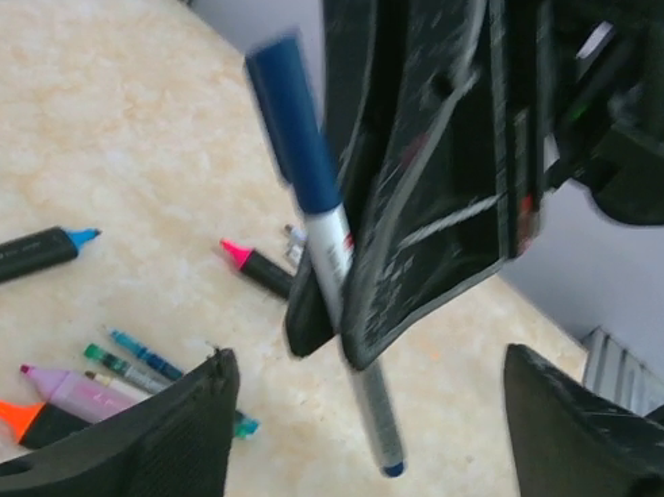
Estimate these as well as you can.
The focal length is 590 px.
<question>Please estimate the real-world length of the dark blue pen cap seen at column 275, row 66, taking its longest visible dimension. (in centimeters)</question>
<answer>around 3.9 cm</answer>
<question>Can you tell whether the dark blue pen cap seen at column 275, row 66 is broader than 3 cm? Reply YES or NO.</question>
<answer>NO</answer>
